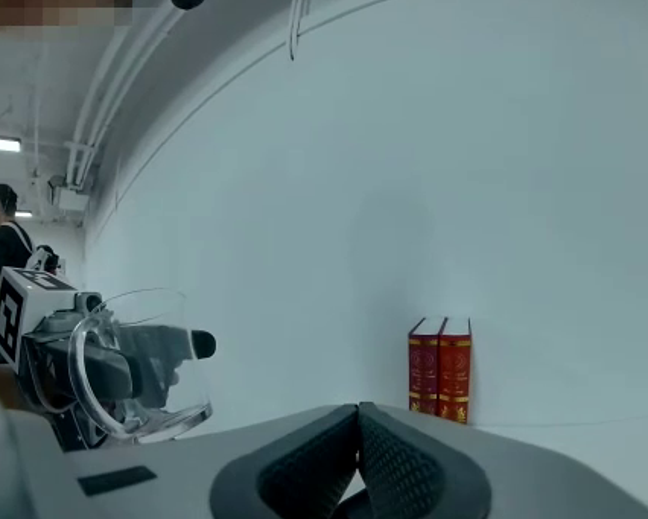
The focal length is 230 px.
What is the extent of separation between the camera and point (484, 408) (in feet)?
1.242

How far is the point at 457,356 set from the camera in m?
0.295

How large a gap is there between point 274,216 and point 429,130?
50.7cm

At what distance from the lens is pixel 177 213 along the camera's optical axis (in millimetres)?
1130

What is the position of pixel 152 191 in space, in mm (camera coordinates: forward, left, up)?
(1378, 1133, 473)

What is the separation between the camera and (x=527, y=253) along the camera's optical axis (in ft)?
1.217

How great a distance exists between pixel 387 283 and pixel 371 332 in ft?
0.424

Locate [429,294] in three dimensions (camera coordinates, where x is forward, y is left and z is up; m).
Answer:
(0.476, -0.236, -0.075)

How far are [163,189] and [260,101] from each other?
0.843 metres

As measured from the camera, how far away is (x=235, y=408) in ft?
2.725

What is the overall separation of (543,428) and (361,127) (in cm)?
89.5

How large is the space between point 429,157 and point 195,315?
1086mm

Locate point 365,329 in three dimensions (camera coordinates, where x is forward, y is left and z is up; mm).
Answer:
(552, -103, -176)

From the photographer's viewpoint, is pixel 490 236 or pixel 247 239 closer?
pixel 490 236

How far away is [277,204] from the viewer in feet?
2.422

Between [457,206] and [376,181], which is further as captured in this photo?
[376,181]

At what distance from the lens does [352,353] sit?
0.567m

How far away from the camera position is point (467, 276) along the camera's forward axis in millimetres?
435

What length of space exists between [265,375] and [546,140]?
3.418 feet

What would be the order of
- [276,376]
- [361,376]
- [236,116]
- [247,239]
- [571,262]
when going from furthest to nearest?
[236,116] > [247,239] > [276,376] > [361,376] > [571,262]

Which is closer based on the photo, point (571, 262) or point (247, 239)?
point (571, 262)

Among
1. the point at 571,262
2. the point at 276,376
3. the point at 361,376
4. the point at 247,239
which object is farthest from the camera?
the point at 247,239

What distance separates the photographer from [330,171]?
641mm
